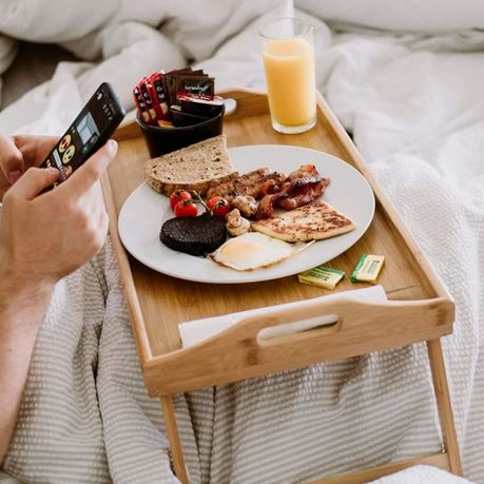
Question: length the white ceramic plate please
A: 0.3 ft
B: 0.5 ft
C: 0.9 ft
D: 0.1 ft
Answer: C

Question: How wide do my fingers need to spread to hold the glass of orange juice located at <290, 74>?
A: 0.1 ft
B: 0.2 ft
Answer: B

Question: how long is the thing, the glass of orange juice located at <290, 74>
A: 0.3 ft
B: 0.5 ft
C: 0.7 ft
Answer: B

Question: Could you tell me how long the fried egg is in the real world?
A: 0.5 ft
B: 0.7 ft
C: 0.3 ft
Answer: C

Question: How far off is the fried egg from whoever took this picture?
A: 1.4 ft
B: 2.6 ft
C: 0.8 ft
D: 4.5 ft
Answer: D

